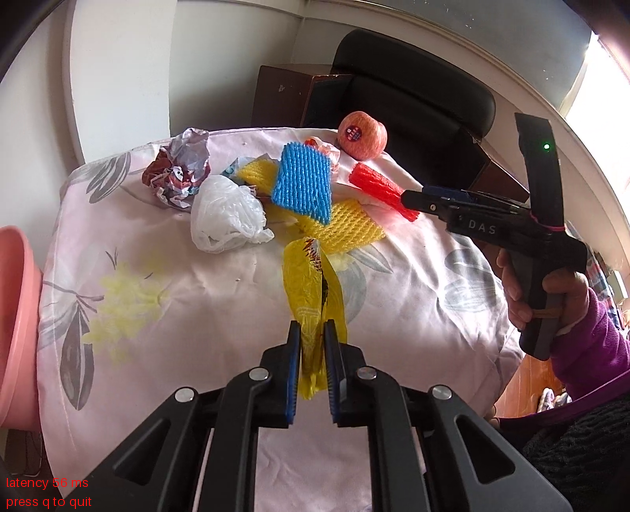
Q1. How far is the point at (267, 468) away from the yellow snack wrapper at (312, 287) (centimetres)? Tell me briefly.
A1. 11.7 centimeters or so.

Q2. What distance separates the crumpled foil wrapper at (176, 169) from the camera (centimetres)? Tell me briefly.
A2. Estimated at 19.3 centimeters.

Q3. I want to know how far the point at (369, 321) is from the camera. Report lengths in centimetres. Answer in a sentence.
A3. It's roughly 19.3 centimeters from the lens.

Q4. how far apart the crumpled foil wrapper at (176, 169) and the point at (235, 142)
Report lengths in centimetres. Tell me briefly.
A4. Approximately 12.9 centimeters.

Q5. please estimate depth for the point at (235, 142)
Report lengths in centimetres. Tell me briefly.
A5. About 29.2 centimeters.

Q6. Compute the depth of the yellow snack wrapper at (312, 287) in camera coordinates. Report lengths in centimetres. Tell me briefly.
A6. 12.8 centimeters from the camera.

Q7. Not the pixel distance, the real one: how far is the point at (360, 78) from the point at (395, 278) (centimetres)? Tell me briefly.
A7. approx 103.8 centimeters

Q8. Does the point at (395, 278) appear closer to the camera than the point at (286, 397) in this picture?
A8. no

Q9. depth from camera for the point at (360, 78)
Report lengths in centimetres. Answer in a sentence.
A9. That's 81.8 centimeters.

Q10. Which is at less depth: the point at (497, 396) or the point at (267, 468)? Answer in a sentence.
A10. The closer one is the point at (267, 468).

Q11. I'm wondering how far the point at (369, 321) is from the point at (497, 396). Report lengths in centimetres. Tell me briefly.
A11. Around 16.7 centimeters, point to point.

